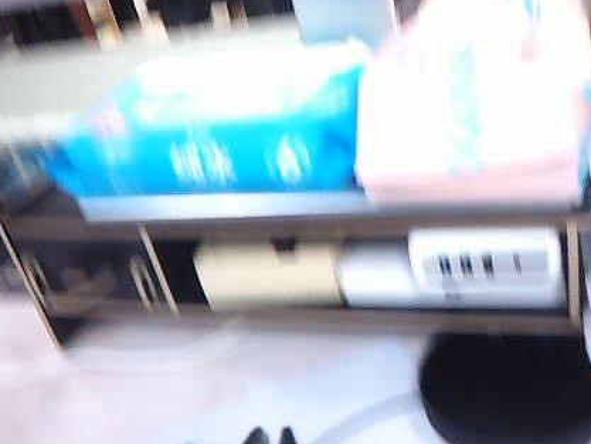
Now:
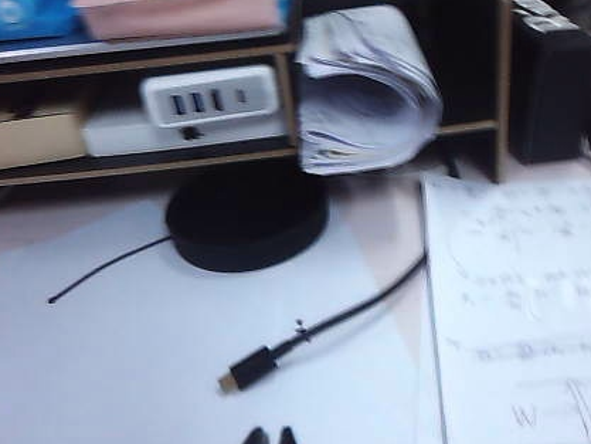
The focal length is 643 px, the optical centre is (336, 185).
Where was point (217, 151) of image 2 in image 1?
[484, 317]
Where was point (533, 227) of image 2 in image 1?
out of view
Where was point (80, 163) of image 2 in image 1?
[334, 308]
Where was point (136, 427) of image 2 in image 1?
out of view
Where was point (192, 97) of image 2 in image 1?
[461, 260]
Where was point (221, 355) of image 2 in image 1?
out of view
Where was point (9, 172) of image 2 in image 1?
[267, 306]
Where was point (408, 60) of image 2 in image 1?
out of view
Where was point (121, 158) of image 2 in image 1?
[375, 305]
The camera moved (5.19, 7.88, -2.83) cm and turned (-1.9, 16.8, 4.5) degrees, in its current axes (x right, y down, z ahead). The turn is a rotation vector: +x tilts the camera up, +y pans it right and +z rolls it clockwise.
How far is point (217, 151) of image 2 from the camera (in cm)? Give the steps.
Same point in image 1: (484, 317)
Lens distortion: small
With the camera's turn undone = (484, 317) rotated by (1.9, -16.8, -4.5) degrees = (301, 287)
Shift in y = 287 − 151 = 136 px
Pixels from centre = 287 − 185 = 102 px
Depth = (focal length × move down − pixels from centre × move ahead) ÷ shift = (643 × 7.88 − 102 × (-2.83)) ÷ 136 = (5066.84 − (-288.66)) ÷ 136 = 5355.5 ÷ 136 = 39.4 cm
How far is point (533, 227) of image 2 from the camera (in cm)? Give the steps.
Same point in image 1: out of view, so can't triangulate
Depth by eye ≈ 37.2 cm
